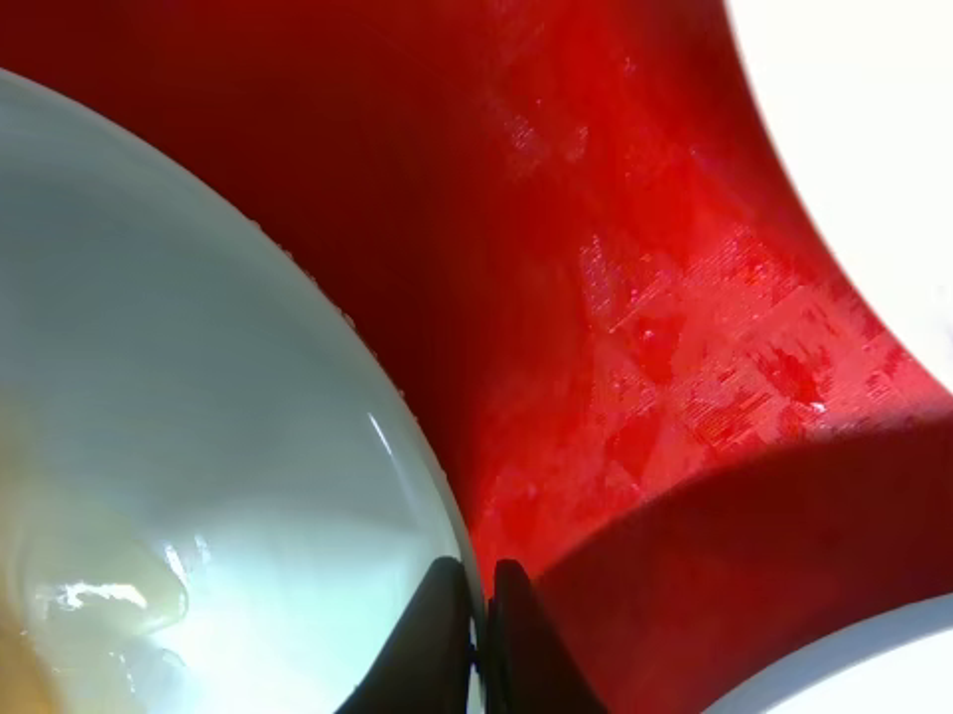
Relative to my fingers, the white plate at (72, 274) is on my left.
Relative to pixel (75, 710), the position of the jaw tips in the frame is higher.
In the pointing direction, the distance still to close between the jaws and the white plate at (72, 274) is 3 centimetres.
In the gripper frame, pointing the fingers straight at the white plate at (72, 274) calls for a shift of 7 centimetres to the left and 4 centimetres up.
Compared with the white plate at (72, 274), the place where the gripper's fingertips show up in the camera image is lower.
